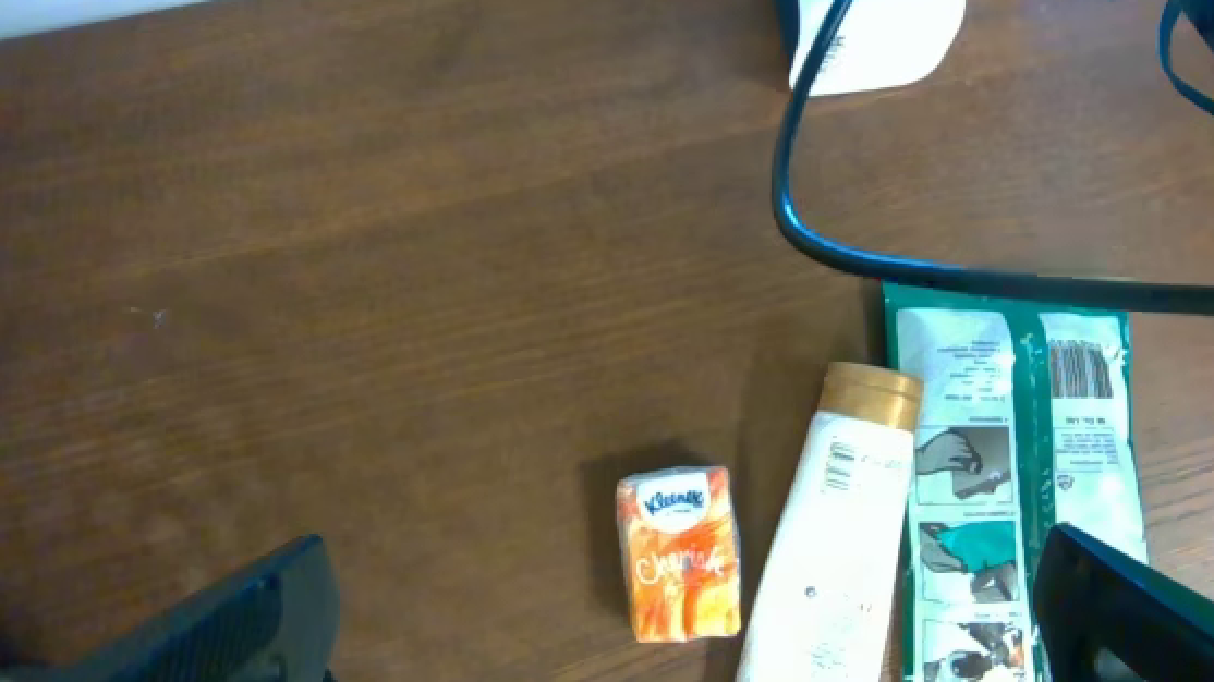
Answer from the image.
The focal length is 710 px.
1. If the barcode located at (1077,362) rested centered on top of the orange box located at (676,524), would it hide the orange box located at (676,524) from a camera looking straight down?
No.
2. Is the horizontal gap from the barcode to the right edge bigger than half the image width?
No.
3. Is it a mistake to think the orange box located at (676,524) is larger in real life than the barcode?
No.
